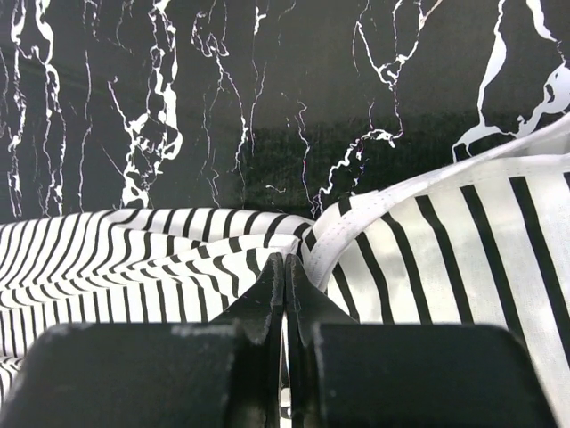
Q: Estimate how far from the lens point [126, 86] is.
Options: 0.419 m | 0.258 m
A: 0.258 m
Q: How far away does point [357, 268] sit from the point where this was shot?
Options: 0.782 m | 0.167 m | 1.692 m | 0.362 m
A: 0.167 m
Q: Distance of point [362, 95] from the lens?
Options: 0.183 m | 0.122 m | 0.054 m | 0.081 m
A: 0.183 m
